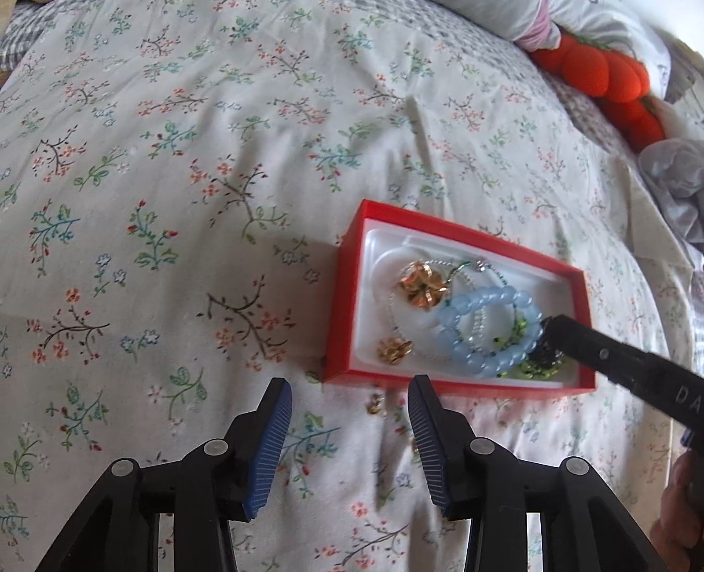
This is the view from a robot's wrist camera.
(1) Give the pixel coordinates of the red box.
Solution: x=347, y=303
(2) How far from the camera would you say the floral bedspread at x=185, y=185 is, in mm? No need to be exact. Spell it out.
Solution: One hundred eighty-nine millimetres.
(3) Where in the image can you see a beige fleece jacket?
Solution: No beige fleece jacket in this image.
